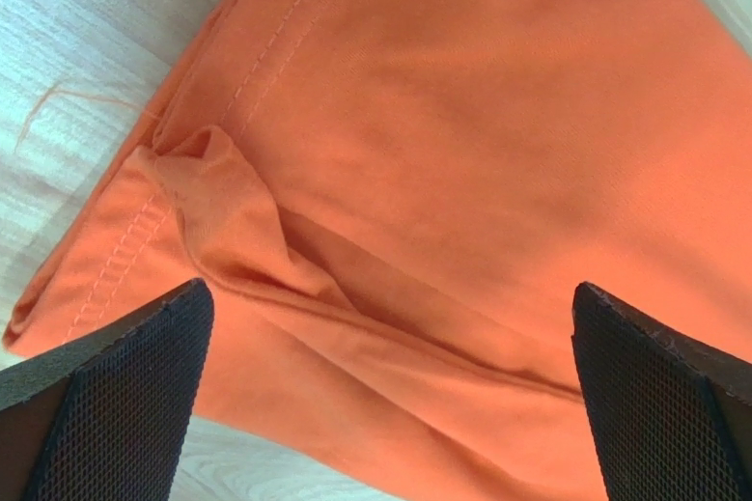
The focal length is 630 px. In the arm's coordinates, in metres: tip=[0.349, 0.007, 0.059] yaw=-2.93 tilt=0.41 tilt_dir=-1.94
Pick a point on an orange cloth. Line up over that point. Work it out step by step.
Orange cloth: pixel (464, 125)
Spot straight below the gripper: (353, 192)
Gap right in the picture: about 0.034 m
Gap up in the picture: about 0.019 m
Picture right, in the arm's axes = (cos(yaw), sin(yaw)) = (cos(-2.93), sin(-2.93)) = (-0.978, -0.210)
Picture up, in the arm's axes = (-sin(yaw), cos(yaw)) = (0.210, -0.978)
Move = gap right * picture right + gap up * picture up = 0.034 * (-0.978, -0.210) + 0.019 * (0.210, -0.978) = (-0.029, -0.026) m
Target = tip + move = (0.349, 0.007) + (-0.029, -0.026) = (0.320, -0.019) m
Length of the move = sqrt((-0.029)^2 + (-0.026)^2) = 0.039 m
Lined up to begin with (within 0.02 m)? 0.039 >= 0.02, so no
